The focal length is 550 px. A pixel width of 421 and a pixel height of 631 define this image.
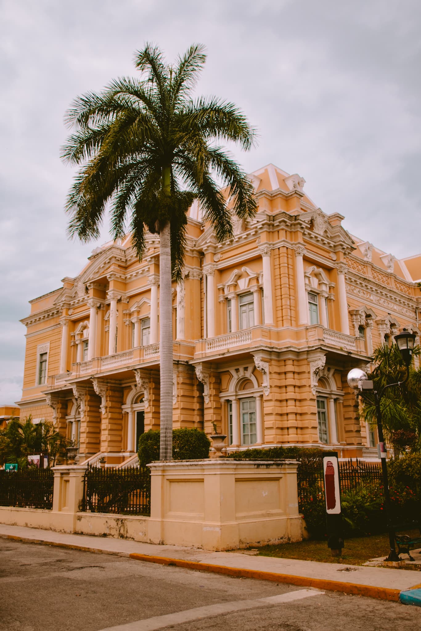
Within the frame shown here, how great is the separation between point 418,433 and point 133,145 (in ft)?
38.8

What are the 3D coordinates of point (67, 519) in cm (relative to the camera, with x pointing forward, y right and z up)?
(1484, -384, -546)

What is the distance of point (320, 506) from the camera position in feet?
41.2

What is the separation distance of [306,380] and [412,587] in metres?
15.1

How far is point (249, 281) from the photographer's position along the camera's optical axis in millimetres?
25078

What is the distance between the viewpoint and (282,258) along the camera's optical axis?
23.6m

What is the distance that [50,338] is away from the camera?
37031 millimetres

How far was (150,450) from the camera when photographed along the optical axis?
20.3 metres

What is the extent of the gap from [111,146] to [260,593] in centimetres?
1203

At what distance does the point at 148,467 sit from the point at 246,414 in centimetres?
1002

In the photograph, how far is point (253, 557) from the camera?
9.96 meters

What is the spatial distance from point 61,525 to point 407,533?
9.11m

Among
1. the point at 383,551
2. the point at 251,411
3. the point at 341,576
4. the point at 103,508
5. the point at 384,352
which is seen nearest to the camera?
the point at 341,576

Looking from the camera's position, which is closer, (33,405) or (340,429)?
(340,429)

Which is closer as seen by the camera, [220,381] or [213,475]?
[213,475]

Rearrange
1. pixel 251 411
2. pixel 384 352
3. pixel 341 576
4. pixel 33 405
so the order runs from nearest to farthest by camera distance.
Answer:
pixel 341 576 → pixel 384 352 → pixel 251 411 → pixel 33 405

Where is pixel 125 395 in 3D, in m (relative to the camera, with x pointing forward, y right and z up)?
(29.02, -4.46, -4.19)

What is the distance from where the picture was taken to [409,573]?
8.23 meters

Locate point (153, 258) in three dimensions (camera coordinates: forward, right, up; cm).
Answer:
(2759, -282, 286)

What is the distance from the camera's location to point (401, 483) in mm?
12891

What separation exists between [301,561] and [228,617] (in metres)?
3.70

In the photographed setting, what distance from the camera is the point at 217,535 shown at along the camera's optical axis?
10.8m

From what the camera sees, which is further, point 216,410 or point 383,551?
point 216,410
